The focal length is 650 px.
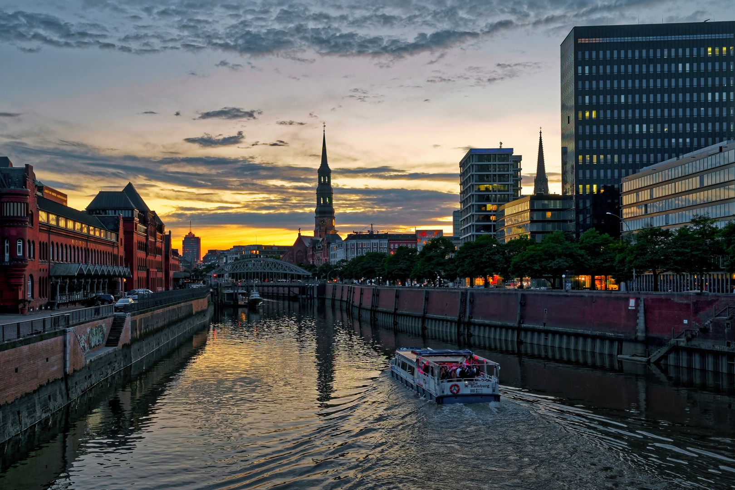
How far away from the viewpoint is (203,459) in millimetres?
34031

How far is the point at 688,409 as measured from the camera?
44.2 meters

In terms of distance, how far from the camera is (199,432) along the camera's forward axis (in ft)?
130

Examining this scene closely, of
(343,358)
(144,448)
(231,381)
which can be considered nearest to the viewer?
(144,448)

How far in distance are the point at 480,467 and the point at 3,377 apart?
25293mm

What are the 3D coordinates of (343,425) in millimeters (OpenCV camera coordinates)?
(-1474, 11189, 40156)

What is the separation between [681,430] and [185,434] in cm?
2961

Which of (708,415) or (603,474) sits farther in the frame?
(708,415)

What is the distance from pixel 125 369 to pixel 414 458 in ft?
130

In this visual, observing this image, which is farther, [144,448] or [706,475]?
[144,448]

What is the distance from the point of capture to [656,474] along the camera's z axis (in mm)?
30219

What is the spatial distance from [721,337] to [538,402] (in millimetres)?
24390

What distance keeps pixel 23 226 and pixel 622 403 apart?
206 ft

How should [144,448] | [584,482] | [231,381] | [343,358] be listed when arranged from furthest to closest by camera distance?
[343,358], [231,381], [144,448], [584,482]

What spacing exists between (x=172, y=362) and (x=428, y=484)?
48.9 meters

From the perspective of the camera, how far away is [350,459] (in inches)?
1299

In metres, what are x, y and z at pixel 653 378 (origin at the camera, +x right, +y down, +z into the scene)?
(24.76, 11.52, 56.16)

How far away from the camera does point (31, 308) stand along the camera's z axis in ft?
235

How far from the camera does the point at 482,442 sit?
35.0 metres

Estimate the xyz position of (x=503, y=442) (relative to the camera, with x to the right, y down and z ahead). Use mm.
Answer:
(7271, 10572, 34719)

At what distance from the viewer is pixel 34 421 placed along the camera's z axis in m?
39.0

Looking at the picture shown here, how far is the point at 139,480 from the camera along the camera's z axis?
31000 mm

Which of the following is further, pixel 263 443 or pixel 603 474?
pixel 263 443
